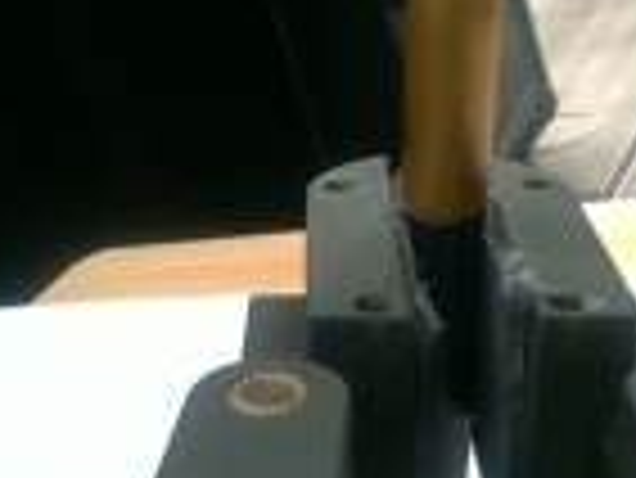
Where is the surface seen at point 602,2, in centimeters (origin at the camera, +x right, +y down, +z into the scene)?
(87.0, -72.2, 298.4)

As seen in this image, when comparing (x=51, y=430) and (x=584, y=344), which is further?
(x=51, y=430)

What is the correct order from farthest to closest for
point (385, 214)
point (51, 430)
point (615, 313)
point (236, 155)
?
1. point (236, 155)
2. point (51, 430)
3. point (385, 214)
4. point (615, 313)

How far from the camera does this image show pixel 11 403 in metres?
0.530

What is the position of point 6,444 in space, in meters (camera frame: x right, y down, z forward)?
(-0.155, 0.103, 0.492)

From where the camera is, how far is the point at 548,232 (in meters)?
0.094

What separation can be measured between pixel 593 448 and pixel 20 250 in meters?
1.516

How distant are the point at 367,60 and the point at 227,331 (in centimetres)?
107.7

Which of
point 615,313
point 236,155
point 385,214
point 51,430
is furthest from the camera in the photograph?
point 236,155

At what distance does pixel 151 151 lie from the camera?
1589 millimetres

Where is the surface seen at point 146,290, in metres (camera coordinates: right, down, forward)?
(-0.110, 0.034, 0.639)

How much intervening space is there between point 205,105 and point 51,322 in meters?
0.989

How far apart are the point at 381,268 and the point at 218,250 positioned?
22.05 inches

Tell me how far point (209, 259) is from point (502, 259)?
558 mm

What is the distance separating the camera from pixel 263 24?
1471 millimetres

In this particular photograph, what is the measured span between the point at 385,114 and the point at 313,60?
0.147 m

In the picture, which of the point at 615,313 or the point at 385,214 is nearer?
the point at 615,313

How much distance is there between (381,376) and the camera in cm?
8.3

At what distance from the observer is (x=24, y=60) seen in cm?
150.1

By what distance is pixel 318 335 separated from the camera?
83mm

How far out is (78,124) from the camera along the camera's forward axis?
1544 millimetres

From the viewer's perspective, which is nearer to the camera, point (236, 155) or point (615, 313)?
point (615, 313)

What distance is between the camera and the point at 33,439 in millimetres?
485
